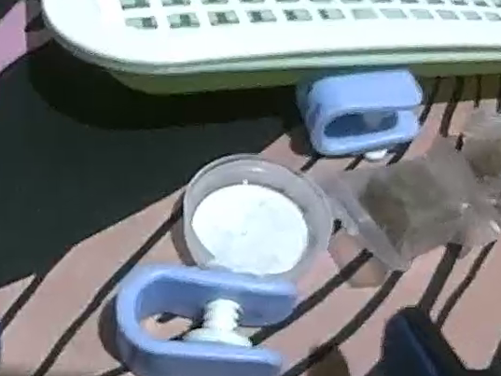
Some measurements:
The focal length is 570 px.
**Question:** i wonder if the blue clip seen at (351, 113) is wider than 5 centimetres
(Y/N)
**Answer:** N.

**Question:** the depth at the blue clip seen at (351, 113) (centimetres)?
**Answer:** 17.2

